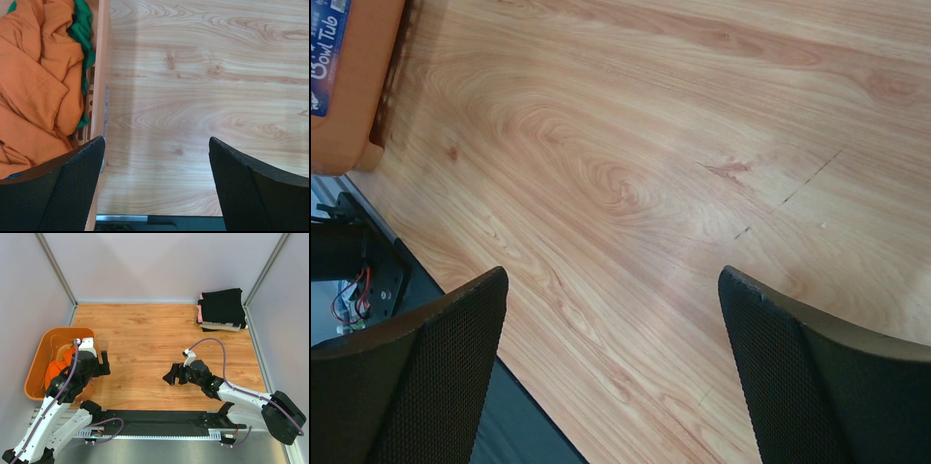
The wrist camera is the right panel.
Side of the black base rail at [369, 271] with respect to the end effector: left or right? Left.
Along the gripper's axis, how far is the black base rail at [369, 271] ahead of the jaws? 14.8 cm.
